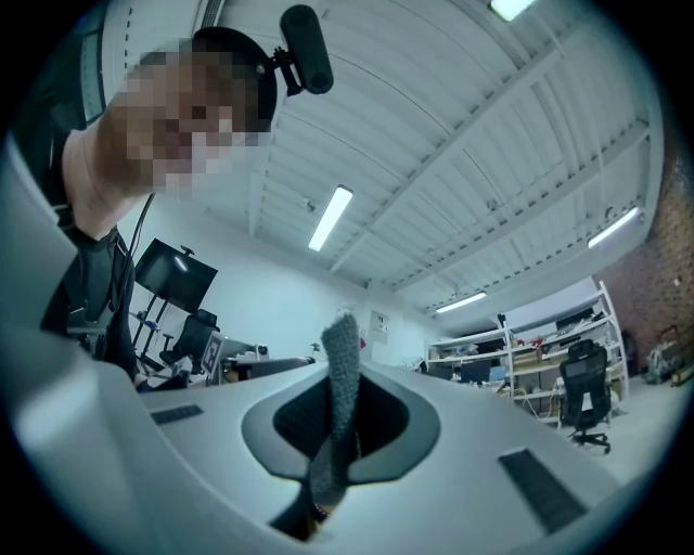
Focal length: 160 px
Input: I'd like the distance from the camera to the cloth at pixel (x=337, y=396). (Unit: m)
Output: 0.078
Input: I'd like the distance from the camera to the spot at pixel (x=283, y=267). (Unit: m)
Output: 2.937
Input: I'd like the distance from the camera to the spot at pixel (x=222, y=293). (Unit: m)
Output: 2.271
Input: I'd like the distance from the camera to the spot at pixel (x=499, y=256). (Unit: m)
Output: 2.239
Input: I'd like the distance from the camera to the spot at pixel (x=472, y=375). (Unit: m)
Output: 2.159
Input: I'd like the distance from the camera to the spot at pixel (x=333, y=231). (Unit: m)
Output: 2.613
